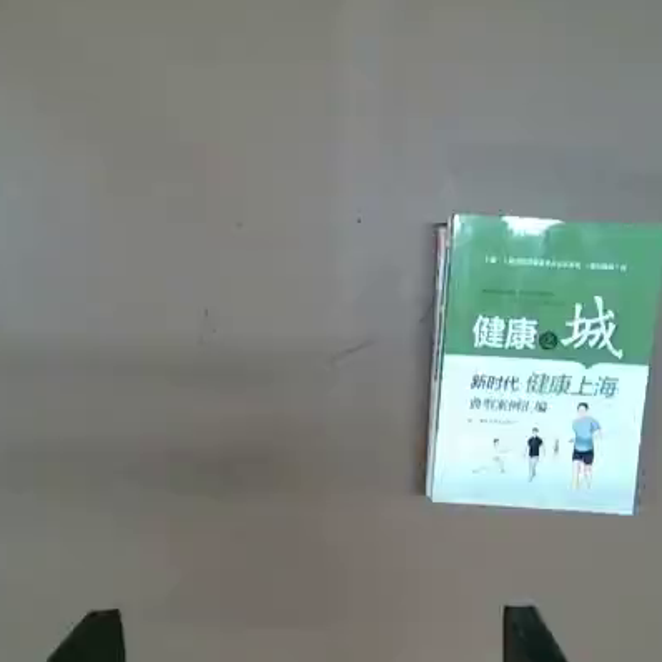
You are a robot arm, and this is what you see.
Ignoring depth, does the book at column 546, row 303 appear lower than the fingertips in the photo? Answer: no
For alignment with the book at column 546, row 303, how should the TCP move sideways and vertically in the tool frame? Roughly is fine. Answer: 16 cm to the right; 8 cm up
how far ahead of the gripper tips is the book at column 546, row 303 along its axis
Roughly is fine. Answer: 38 cm
